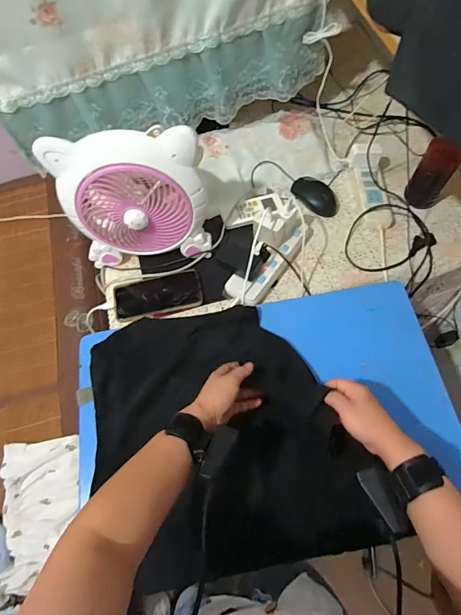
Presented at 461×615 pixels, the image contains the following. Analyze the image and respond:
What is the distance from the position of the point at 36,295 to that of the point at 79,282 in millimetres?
124

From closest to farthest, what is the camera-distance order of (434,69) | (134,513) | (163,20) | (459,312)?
(134,513)
(434,69)
(163,20)
(459,312)

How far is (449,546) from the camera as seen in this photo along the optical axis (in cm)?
35.2

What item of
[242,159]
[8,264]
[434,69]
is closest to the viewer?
[434,69]

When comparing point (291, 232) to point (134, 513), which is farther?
point (291, 232)

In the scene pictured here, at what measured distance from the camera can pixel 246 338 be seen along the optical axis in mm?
627

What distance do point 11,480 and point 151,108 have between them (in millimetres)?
842

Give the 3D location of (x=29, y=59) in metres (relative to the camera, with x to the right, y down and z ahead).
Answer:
(-0.332, -0.410, 0.646)

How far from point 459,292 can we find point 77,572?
930 millimetres

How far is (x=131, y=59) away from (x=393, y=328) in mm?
667

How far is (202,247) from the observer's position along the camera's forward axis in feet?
2.354

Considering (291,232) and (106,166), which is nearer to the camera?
(106,166)

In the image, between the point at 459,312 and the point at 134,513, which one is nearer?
the point at 134,513

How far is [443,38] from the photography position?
387mm

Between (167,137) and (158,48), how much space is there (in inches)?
9.16

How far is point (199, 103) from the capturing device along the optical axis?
777mm

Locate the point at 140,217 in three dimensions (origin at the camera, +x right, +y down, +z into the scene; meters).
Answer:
(-0.147, -0.148, 0.625)

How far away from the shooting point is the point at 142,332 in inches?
26.03

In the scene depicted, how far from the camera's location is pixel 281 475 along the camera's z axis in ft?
1.841

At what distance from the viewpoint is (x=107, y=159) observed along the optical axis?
1.884ft

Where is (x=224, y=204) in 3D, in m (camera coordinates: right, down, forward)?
(-0.013, -0.218, 0.796)

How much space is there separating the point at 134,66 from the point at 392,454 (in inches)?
29.76

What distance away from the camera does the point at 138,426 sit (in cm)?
59.2
